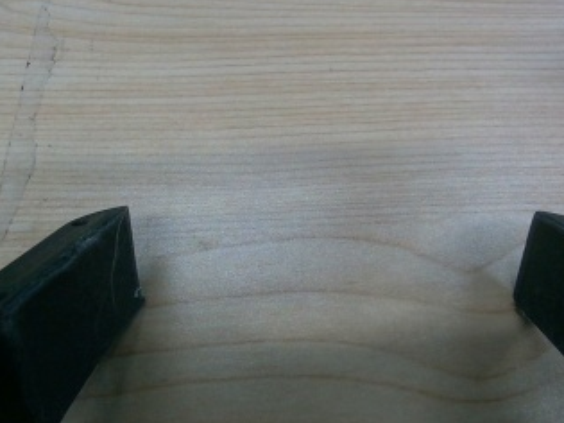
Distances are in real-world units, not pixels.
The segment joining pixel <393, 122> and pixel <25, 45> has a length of 12.4 centimeters.
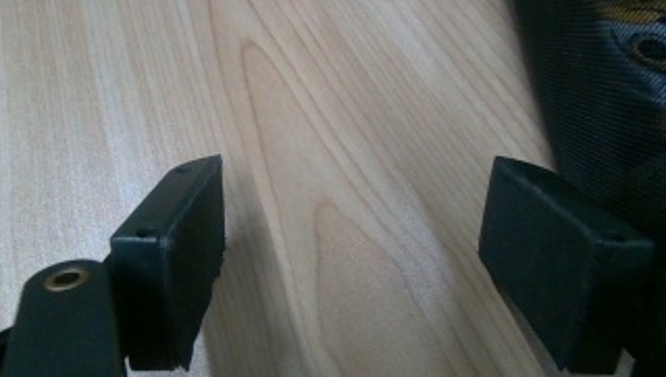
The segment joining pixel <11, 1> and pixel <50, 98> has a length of 4.9 centimeters.
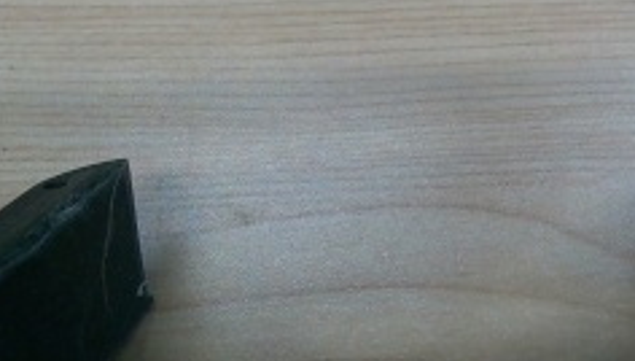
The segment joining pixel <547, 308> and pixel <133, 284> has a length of 6.4 centimeters.
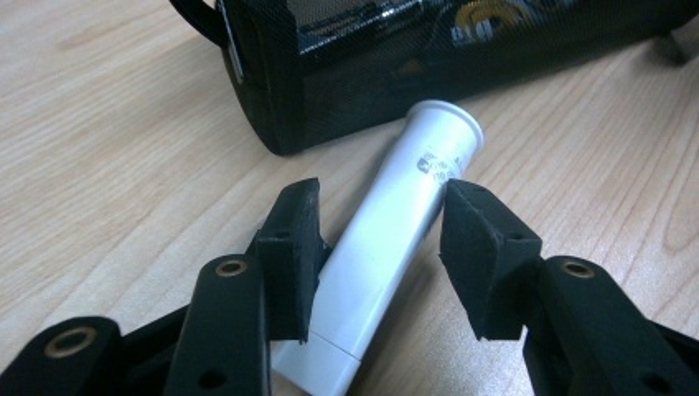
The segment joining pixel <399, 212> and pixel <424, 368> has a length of 4.5 centimeters.
